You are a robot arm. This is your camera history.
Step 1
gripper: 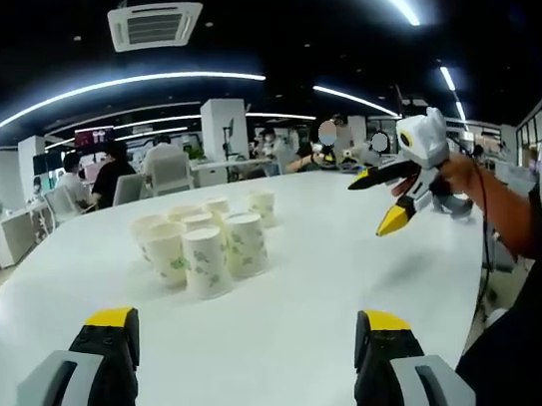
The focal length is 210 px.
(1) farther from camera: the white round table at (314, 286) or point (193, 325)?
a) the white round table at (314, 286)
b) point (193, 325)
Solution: a) the white round table at (314, 286)
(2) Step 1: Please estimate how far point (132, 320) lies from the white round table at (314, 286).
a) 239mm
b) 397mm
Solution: a) 239mm
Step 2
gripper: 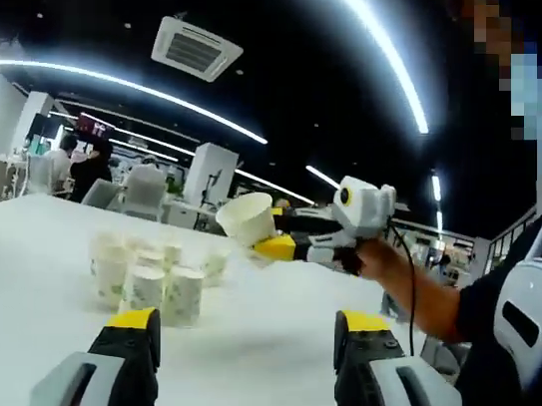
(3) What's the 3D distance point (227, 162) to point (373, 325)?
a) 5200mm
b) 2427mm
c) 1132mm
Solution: a) 5200mm
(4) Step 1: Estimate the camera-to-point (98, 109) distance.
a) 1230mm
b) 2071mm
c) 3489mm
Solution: c) 3489mm
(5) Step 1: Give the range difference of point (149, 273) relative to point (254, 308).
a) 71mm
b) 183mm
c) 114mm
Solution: a) 71mm
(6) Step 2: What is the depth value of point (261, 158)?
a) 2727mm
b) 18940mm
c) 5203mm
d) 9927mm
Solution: c) 5203mm
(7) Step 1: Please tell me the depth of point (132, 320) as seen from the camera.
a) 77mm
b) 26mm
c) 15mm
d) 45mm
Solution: a) 77mm
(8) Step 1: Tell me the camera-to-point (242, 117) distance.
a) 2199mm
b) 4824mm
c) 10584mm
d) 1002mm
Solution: b) 4824mm
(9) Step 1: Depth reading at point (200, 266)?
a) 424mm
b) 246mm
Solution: b) 246mm
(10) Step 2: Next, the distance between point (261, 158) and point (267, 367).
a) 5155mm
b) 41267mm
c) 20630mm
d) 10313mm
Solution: a) 5155mm
